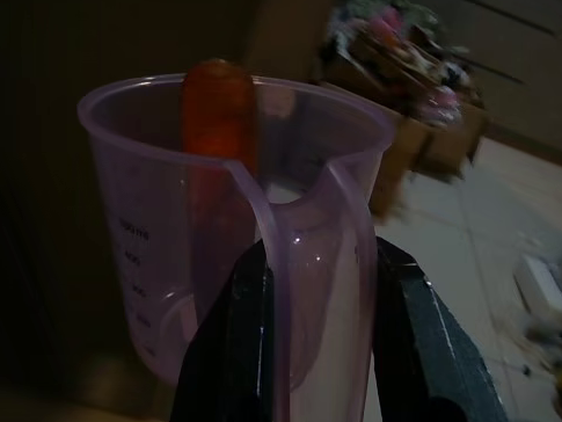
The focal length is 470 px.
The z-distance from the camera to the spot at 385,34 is 4.2ft.
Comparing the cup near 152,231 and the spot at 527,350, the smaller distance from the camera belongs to the cup near 152,231.
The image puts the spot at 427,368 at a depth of 0.2ft.
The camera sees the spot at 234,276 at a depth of 0.3ft.
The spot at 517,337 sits 4.1ft from the camera.
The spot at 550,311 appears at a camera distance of 4.2ft.
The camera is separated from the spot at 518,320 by 4.2ft.
